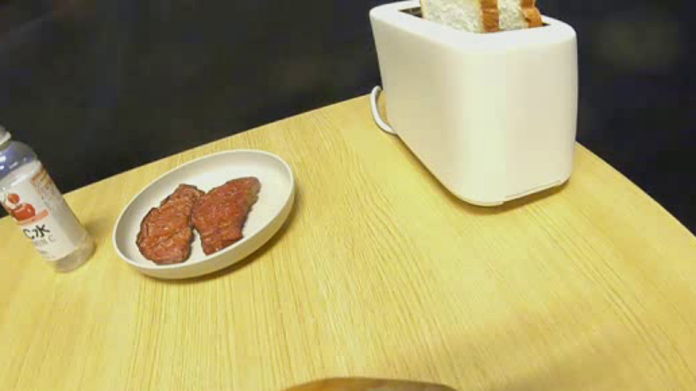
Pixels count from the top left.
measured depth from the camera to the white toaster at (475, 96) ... 29 centimetres
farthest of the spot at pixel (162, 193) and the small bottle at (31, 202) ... the spot at pixel (162, 193)
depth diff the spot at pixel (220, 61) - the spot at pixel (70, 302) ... 21 centimetres
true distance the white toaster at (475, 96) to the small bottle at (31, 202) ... 42 centimetres
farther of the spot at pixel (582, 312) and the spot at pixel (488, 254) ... the spot at pixel (488, 254)
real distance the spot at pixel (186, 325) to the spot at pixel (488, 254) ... 24 centimetres
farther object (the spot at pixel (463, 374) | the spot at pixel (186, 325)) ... the spot at pixel (186, 325)
